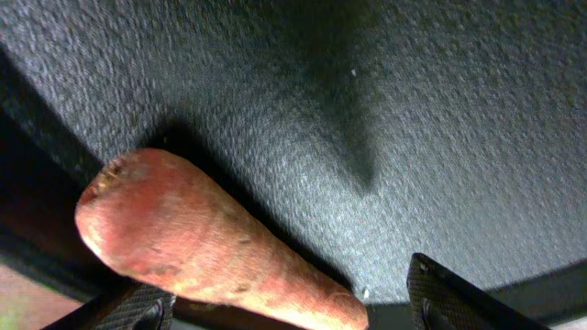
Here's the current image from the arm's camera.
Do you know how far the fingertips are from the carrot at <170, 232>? 4.2 centimeters
